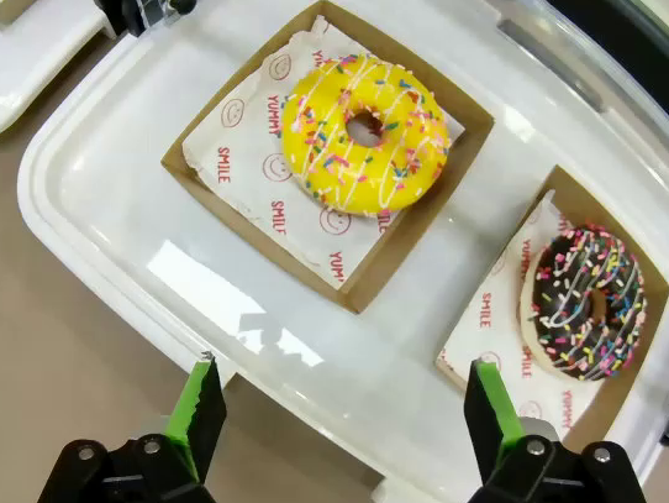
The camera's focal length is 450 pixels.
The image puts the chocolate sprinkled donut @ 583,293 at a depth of 22.3 centimetres.
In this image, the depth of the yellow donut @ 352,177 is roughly 22.5 centimetres.
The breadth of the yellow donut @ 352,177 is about 9.1 centimetres.
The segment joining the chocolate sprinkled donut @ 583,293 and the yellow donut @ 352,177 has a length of 14.7 centimetres.
